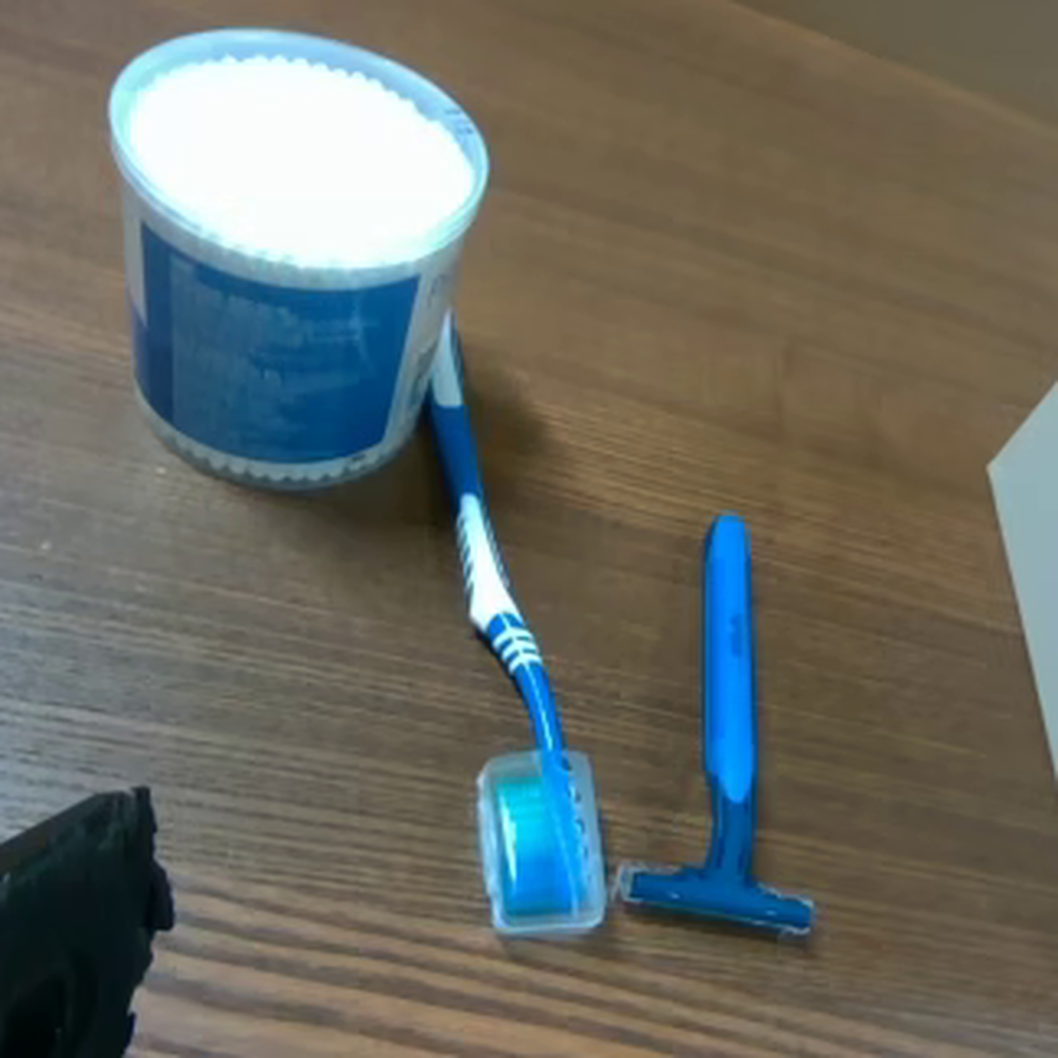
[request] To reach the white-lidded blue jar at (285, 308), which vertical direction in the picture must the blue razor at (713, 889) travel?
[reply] up
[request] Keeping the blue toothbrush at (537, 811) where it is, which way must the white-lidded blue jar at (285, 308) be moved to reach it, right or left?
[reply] right
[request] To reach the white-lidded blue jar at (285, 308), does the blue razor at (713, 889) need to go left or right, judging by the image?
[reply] left
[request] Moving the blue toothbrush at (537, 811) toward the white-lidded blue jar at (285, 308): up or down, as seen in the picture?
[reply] up
